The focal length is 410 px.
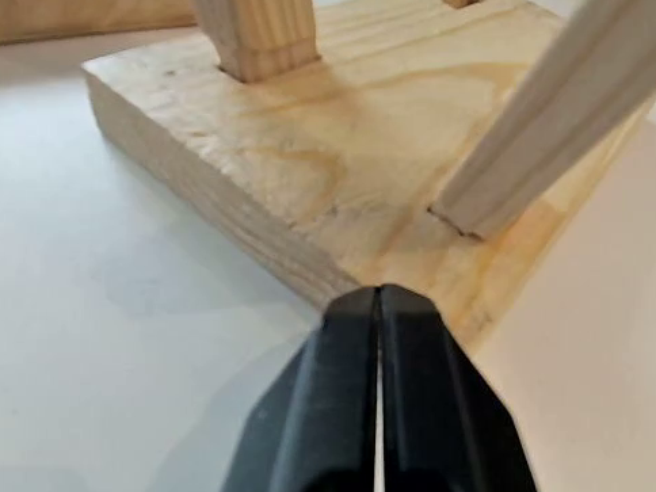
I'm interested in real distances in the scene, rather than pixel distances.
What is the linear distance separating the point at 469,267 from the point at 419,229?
0.018 m

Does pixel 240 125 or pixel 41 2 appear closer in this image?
pixel 240 125

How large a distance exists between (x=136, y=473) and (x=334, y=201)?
8.1 centimetres

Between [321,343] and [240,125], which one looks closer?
[321,343]

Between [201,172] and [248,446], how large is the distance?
8.9cm

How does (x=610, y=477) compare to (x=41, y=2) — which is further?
(x=41, y=2)

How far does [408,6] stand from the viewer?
0.707ft

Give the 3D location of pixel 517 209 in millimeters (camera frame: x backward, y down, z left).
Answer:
(-108, -10, -51)

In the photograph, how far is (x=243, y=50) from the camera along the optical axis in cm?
14.3

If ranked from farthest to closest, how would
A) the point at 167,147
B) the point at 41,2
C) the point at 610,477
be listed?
the point at 41,2 > the point at 167,147 > the point at 610,477

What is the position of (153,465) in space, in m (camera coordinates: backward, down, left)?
(-0.088, 0.047, 0.037)

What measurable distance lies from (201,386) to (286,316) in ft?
0.096

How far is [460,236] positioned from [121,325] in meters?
0.093

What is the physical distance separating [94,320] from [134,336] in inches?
0.42

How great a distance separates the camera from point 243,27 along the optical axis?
5.38 inches

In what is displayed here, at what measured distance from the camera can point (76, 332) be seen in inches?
4.09

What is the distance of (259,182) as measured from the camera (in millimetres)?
121

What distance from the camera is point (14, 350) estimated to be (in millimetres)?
99

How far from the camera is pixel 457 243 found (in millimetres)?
116

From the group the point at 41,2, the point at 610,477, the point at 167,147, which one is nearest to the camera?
the point at 610,477

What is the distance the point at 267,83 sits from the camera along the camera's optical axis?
6.07 inches

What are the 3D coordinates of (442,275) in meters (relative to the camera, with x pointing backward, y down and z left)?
(-0.108, 0.008, -0.031)

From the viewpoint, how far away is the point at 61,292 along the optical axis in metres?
0.110
